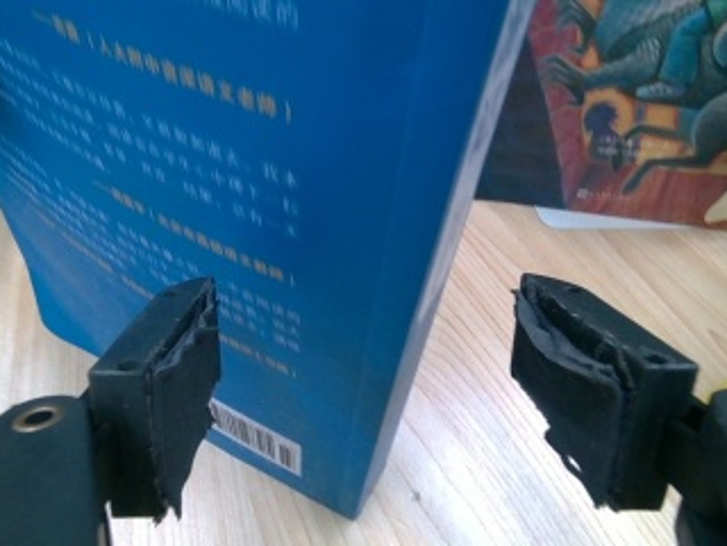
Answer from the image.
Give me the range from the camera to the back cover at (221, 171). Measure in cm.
10.8 cm
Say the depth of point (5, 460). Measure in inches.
2.1 in
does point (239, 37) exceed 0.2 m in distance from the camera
Nope
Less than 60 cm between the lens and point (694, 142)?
Yep
